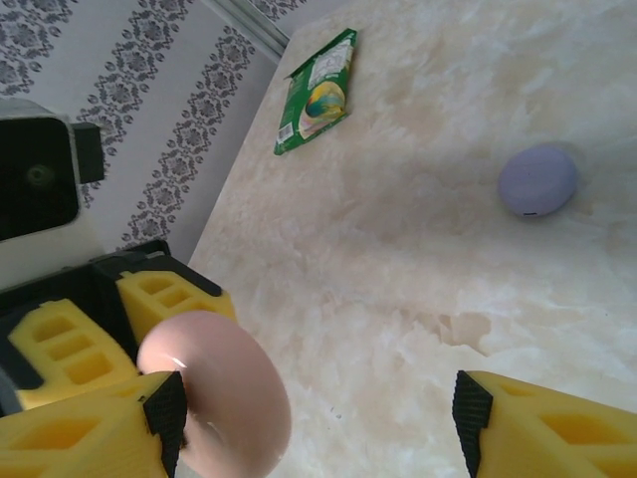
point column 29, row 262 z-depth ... 5.5 in
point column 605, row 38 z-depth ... 11.0 in
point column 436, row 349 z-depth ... 11.2 in
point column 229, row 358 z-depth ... 3.7 in
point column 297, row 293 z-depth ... 16.7 in
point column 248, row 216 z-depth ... 22.8 in
